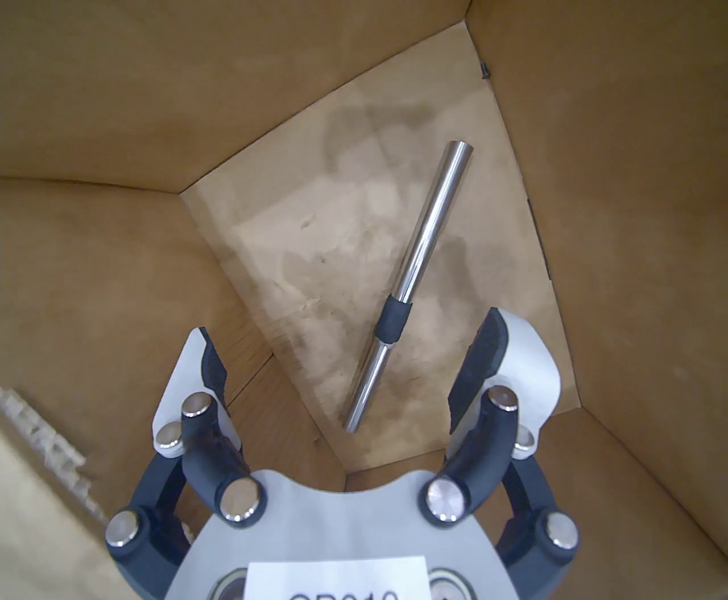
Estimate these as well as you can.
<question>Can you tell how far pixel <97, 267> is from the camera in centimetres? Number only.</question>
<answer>13</answer>
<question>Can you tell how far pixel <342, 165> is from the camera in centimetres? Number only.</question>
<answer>19</answer>
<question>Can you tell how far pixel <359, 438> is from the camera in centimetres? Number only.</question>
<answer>26</answer>
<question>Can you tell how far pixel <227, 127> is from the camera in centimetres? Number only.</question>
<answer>16</answer>
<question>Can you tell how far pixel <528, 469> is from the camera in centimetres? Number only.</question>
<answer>8</answer>
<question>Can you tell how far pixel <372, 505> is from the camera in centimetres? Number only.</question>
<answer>6</answer>
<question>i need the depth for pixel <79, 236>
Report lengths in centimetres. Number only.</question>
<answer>13</answer>
